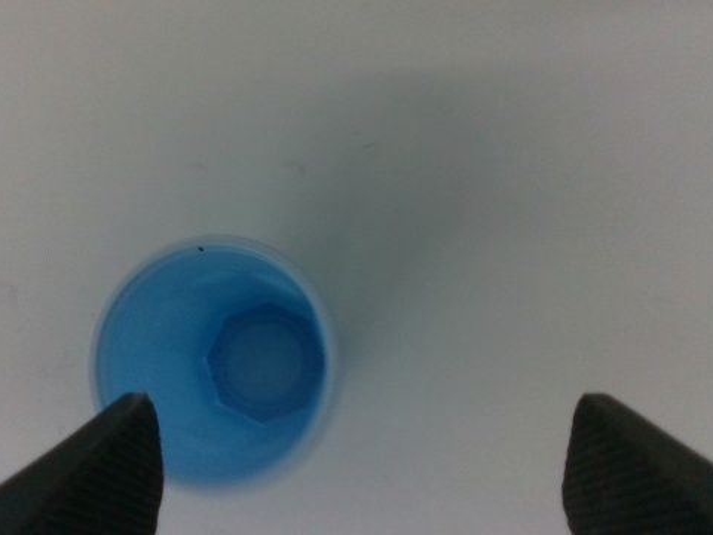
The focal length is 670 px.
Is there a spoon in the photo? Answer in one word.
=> No
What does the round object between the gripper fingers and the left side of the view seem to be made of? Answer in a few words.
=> Blue plastic
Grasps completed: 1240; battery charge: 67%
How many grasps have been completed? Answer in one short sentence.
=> 1240 grasps have been completed.
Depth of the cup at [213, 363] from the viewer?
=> 26.1 cm
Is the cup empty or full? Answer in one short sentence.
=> The cup looks empty.
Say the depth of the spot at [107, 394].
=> 18.9 cm
